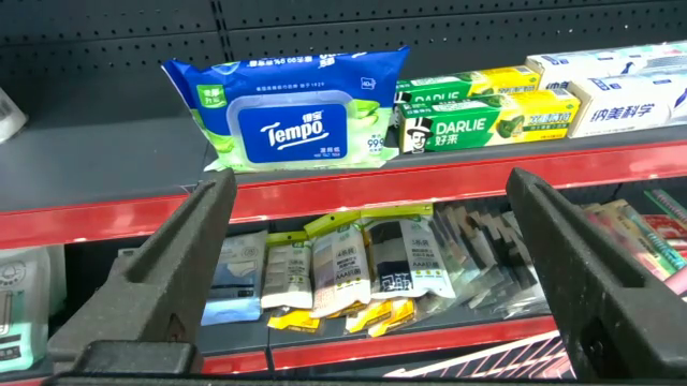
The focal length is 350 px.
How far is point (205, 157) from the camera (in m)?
0.409
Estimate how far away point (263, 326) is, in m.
0.716
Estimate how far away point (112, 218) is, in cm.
36.6
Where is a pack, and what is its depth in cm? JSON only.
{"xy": [292, 113], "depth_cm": 32.6}
